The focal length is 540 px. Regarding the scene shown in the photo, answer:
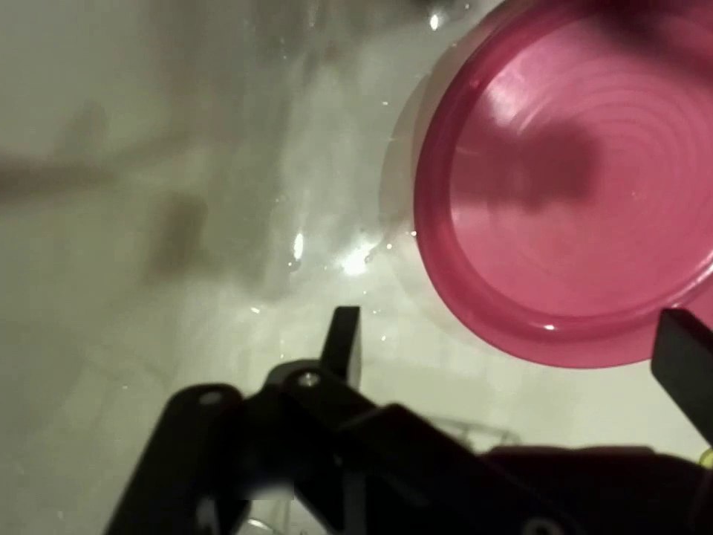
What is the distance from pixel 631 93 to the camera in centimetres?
23.2

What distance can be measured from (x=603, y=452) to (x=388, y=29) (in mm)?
192

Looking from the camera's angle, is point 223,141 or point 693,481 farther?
point 223,141

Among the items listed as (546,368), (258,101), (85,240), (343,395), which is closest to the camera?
(343,395)

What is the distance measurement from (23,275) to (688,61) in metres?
0.314

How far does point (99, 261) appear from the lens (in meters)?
0.263

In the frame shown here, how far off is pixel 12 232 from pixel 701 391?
277 millimetres

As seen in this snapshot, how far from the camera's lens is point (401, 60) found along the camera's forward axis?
23.3 centimetres

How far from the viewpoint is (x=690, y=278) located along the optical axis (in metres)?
0.267

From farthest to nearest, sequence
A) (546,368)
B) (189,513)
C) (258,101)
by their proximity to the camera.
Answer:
(546,368), (258,101), (189,513)

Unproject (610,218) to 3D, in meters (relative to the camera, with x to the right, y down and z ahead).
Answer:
(0.124, -0.024, 0.257)

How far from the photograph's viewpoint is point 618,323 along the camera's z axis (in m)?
0.280

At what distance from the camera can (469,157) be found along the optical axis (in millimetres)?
247

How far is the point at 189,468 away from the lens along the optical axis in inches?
3.58

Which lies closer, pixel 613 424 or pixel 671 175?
pixel 671 175

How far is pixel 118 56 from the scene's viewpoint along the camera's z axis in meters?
0.225

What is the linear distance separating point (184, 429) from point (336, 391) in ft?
0.096

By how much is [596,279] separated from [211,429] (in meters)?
0.228

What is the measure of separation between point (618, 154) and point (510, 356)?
12.1 centimetres

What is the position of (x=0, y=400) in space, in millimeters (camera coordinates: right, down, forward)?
(-181, 68, 296)

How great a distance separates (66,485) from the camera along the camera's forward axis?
0.314 meters

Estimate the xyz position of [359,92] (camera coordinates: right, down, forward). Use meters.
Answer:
(0.002, -0.076, 0.239)

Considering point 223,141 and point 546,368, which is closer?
point 223,141
